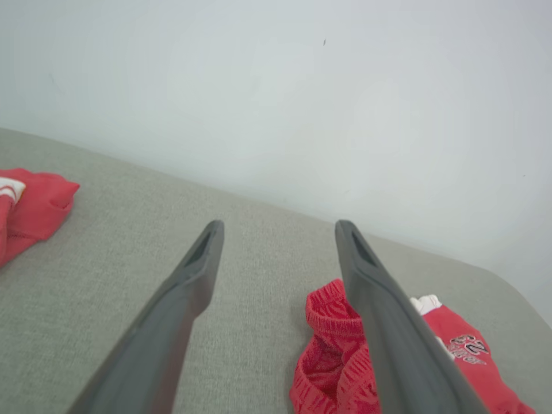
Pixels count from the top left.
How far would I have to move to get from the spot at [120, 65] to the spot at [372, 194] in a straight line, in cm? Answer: Around 52.9 centimetres.
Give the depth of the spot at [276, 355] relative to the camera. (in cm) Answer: Around 23.3 centimetres.
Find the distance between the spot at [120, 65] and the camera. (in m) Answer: Around 0.432 metres.
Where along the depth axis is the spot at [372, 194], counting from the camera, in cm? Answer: Around 61.0 centimetres.
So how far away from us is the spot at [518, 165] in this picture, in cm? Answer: Around 60.3 centimetres.
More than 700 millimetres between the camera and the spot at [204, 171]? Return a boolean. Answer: False
